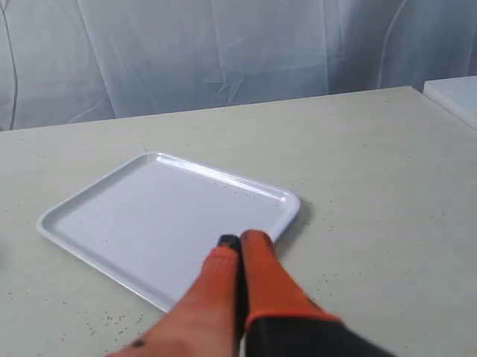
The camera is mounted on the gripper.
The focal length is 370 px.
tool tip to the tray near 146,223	32.2 centimetres
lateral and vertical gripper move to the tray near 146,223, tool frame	left 10.3 centimetres, down 13.9 centimetres
